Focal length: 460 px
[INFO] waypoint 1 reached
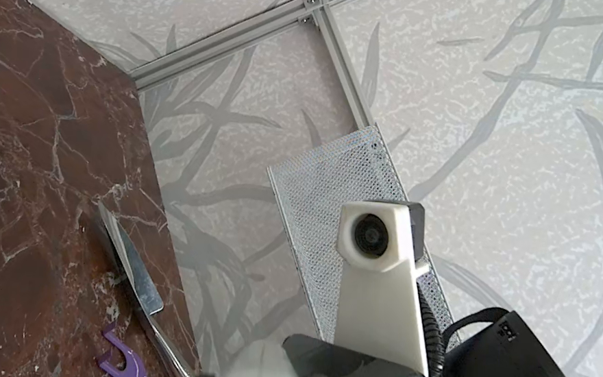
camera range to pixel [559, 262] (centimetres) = 73.6
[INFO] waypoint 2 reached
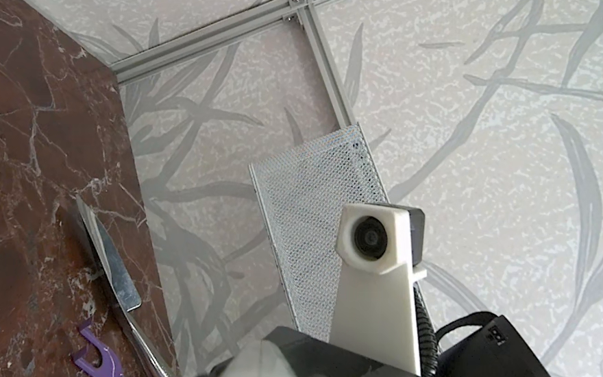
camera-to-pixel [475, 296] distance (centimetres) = 75.1
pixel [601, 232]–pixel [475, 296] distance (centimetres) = 21.0
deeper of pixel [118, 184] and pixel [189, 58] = pixel [189, 58]
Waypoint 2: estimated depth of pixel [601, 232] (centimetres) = 74.7
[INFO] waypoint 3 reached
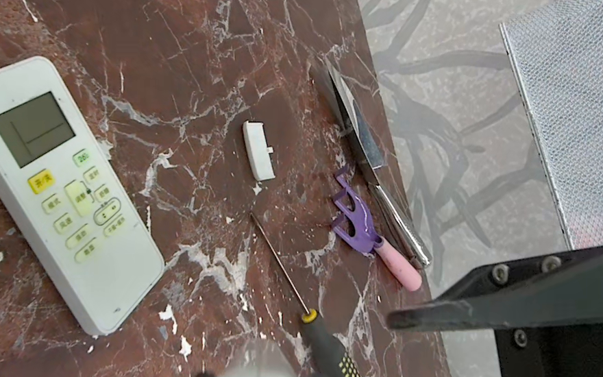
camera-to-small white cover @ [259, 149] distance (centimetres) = 40.3
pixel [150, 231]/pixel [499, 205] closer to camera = pixel [150, 231]
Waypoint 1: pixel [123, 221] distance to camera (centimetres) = 61.5
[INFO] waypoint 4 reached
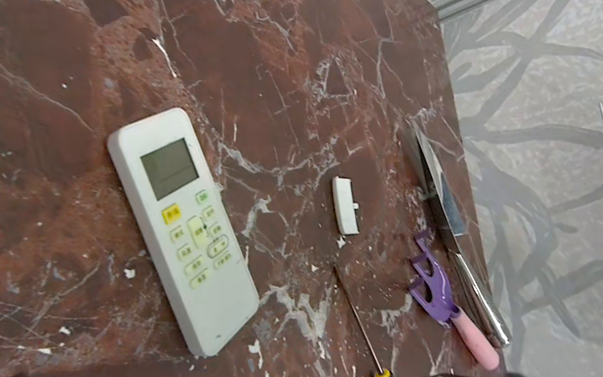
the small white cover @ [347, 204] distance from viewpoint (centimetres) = 43.9
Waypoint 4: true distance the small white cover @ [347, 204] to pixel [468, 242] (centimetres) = 32.5
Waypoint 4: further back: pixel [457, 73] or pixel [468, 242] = pixel [457, 73]
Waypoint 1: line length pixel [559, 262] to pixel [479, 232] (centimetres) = 11.6
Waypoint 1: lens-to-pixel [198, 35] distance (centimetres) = 81.4
